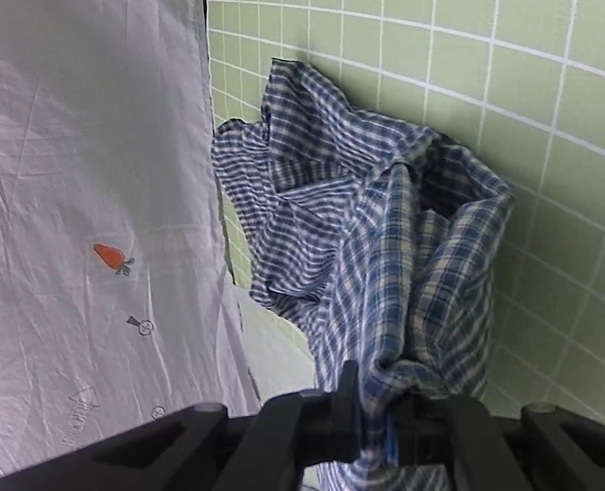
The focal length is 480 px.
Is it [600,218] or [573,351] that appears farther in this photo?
[573,351]

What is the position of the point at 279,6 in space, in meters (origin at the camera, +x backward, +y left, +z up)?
(-0.394, 0.026, 0.213)

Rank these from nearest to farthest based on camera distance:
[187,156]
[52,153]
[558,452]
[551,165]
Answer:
[558,452], [551,165], [52,153], [187,156]

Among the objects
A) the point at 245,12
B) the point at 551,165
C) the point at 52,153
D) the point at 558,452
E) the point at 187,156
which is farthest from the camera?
the point at 187,156

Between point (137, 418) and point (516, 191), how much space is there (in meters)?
0.765

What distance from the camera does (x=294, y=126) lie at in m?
0.368

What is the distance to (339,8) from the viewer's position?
32.6 centimetres

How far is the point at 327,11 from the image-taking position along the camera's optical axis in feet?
1.110

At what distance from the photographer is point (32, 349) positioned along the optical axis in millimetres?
616

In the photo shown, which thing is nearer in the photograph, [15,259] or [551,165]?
[551,165]

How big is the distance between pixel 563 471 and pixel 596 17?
0.653ft

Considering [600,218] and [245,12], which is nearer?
[600,218]

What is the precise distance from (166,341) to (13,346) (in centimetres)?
25.7

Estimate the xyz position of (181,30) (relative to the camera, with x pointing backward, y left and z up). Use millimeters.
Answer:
(-539, 157, 261)

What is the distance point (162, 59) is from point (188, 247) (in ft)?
0.913

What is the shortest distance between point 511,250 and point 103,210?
0.515 m

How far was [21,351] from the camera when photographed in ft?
1.983

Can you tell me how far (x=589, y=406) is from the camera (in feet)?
0.789

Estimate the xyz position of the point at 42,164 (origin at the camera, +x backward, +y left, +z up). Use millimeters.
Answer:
(-520, 320, 97)

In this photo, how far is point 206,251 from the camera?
28.79 inches

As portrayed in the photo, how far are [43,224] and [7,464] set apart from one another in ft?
1.482

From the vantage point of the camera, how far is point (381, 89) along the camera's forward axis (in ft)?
1.034

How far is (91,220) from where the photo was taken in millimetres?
595
